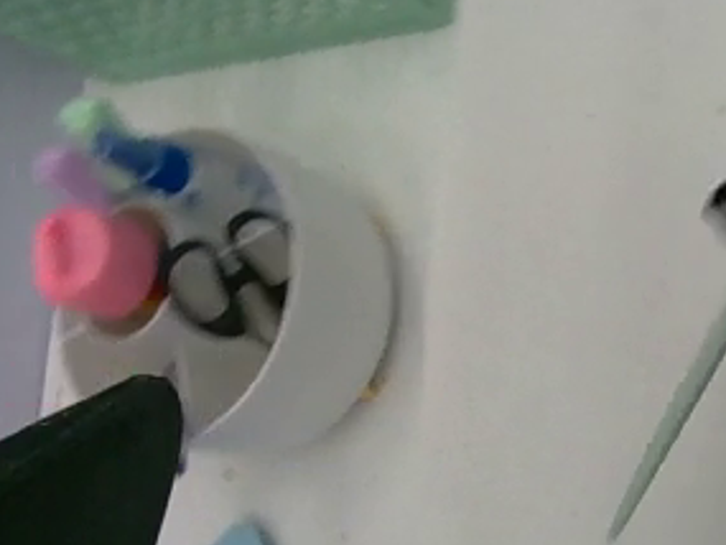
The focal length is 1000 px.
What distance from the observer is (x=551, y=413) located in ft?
1.444

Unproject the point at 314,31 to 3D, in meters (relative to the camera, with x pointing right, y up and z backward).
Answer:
(-0.024, 0.129, -0.548)

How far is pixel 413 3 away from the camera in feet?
1.647

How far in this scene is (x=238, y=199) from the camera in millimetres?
445

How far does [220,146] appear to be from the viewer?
46.3 centimetres

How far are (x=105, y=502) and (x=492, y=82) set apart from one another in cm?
39.9

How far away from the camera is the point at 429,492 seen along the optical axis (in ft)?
1.539

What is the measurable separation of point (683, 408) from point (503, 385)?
8.8cm

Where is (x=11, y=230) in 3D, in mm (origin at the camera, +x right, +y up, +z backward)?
(-210, 25, -640)

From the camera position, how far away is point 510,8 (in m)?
0.501

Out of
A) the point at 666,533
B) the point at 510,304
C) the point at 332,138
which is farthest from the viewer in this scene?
the point at 332,138

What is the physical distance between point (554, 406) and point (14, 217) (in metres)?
0.370

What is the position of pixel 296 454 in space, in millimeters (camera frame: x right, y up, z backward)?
(-33, -94, -520)

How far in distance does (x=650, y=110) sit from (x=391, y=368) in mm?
177

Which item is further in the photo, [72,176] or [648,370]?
[72,176]

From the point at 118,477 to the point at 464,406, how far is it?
13.52 inches

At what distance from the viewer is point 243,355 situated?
0.445 meters

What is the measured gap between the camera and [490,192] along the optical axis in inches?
19.11

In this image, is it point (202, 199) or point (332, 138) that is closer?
point (202, 199)

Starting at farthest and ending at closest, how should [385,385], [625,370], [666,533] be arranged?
[385,385]
[625,370]
[666,533]

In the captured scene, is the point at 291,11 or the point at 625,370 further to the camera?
the point at 291,11

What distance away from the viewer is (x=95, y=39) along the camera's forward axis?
602 millimetres

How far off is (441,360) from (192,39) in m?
0.241
